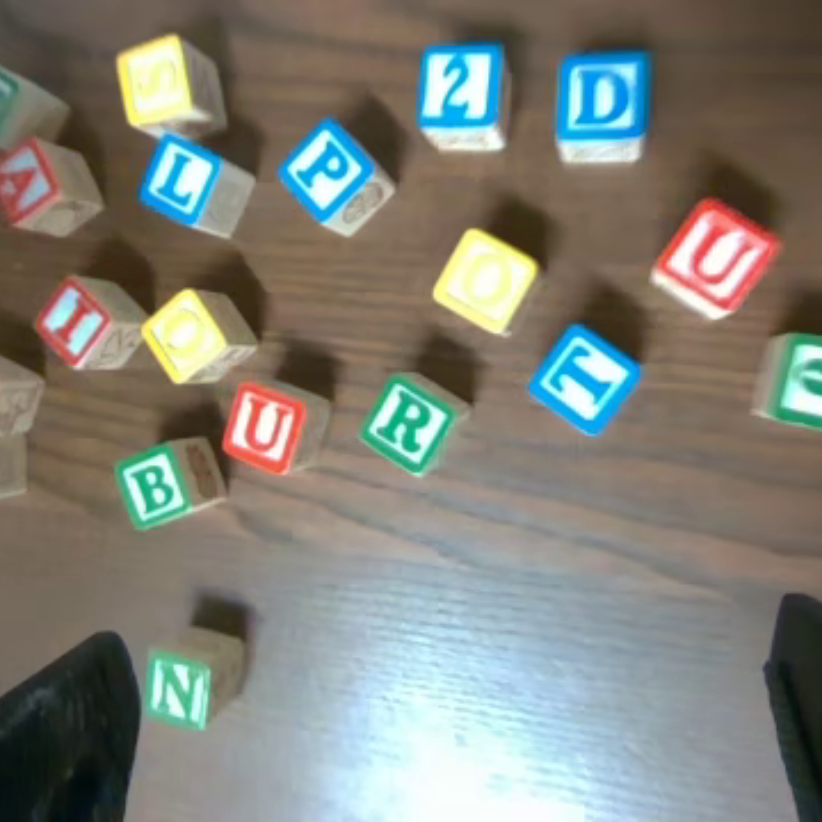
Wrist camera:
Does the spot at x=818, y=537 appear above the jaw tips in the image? Yes.
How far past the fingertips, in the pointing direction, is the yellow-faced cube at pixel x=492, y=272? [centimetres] Approximately 19.5 cm.
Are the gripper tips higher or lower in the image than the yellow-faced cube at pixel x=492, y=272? The gripper tips are lower in the image.
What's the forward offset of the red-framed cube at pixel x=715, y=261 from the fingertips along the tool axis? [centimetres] I'd say 18.0 cm.
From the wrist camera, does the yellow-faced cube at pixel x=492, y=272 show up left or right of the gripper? Looks like right.
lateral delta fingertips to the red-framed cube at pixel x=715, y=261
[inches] For the red-framed cube at pixel x=715, y=261: 3.8 in right.
